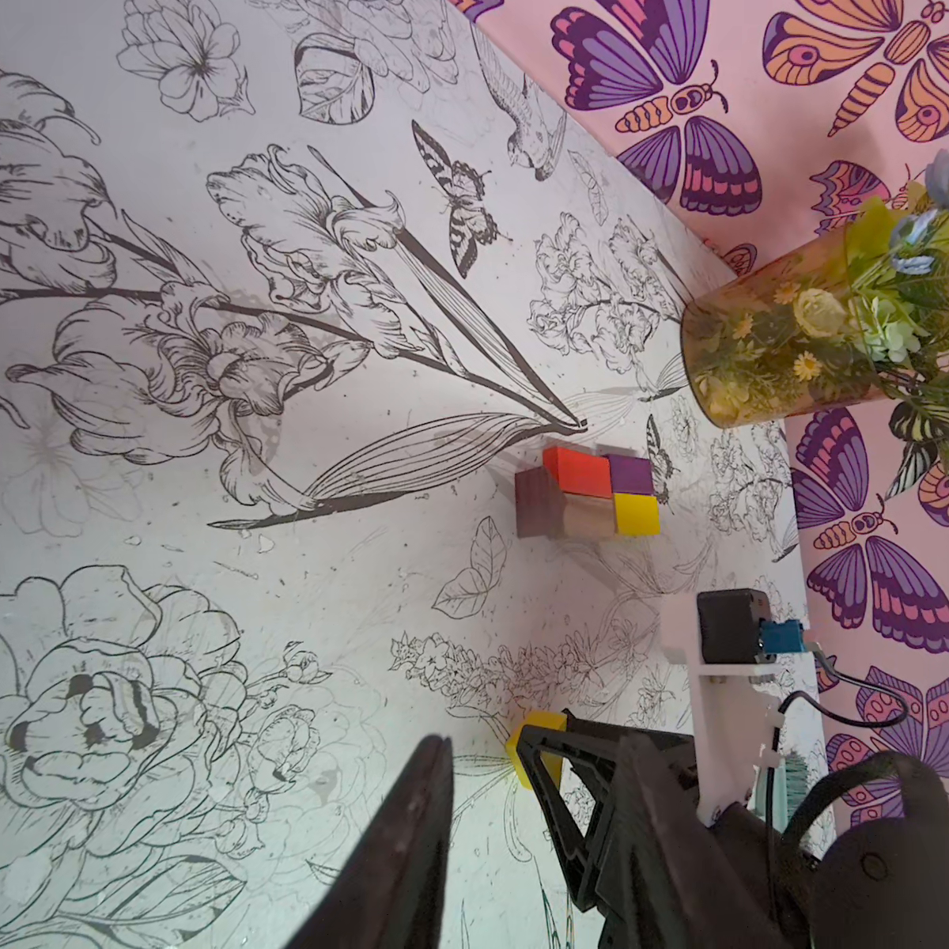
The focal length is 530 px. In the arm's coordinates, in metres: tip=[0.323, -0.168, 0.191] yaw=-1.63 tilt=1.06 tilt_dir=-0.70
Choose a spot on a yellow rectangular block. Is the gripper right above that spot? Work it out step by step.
Yellow rectangular block: pixel (637, 508)
Where the gripper would land: (214, 701)
Error right in the picture ~ 0.285 m
Error up in the picture ~ 0.118 m
Picture right, in the arm's axes = (cos(yaw), sin(yaw)) = (cos(-1.63), sin(-1.63)) = (-0.059, -0.998)
Picture up, in the arm's axes = (-sin(yaw), cos(yaw)) = (0.998, -0.059)
Move = error right * picture right + error up * picture up = 0.285 * (-0.059, -0.998) + 0.118 * (0.998, -0.059) = (0.101, -0.291) m
Goal = tip + move = (0.323, -0.168) + (0.101, -0.291) = (0.424, -0.459) m
Distance to move = sqrt(0.101**2 + (-0.291)**2) = 0.308 m
Lined up (within 0.02 m)? 0.308 >= 0.02, so no
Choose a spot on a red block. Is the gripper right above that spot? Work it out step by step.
Red block: pixel (584, 472)
Where the gripper would land: (214, 701)
Error right in the picture ~ 0.216 m
Error up in the picture ~ 0.132 m
Picture right, in the arm's axes = (cos(yaw), sin(yaw)) = (cos(-1.63), sin(-1.63)) = (-0.059, -0.998)
Picture up, in the arm's axes = (-sin(yaw), cos(yaw)) = (0.998, -0.059)
Move = error right * picture right + error up * picture up = 0.216 * (-0.059, -0.998) + 0.132 * (0.998, -0.059) = (0.119, -0.223) m
Goal = tip + move = (0.323, -0.168) + (0.119, -0.223) = (0.442, -0.391) m
Distance to move = sqrt(0.119**2 + (-0.223)**2) = 0.253 m
Lined up (within 0.02 m)? 0.253 >= 0.02, so no
